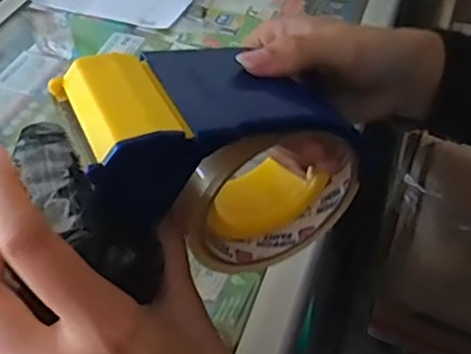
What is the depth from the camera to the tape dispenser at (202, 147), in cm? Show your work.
Edge pixels: (65, 71), (336, 223)
Physical size across the line of sight ≈ 13.9 cm
Size in the image = √((336 - 65)² + (223 - 71)²) = 311 px
Focal length ≈ 600 px
Distance from the camera = focal length × physical size / size in the image = 600 × 13.9 / 311 = 26.8 cm
